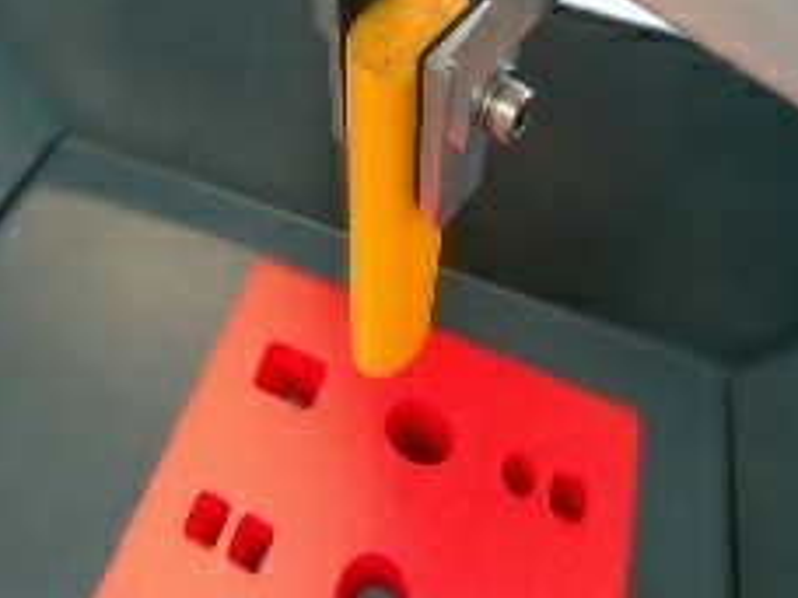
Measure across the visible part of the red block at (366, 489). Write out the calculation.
Actual span: about 24.4 cm
Endpoints: (148, 489), (631, 489)
Span in the image = 631 - 148 = 483 px
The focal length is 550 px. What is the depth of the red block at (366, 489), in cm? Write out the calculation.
Depth = focal length * actual span / span in the image = 550 * 24.4 / 483 = 27.8 cm
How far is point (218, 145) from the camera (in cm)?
41.6
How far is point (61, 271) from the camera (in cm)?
40.2
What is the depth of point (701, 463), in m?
0.330
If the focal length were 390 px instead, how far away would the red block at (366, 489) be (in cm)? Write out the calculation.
Depth = focal length * actual span / span in the image = 390 * 24.4 / 483 = 19.7 cm
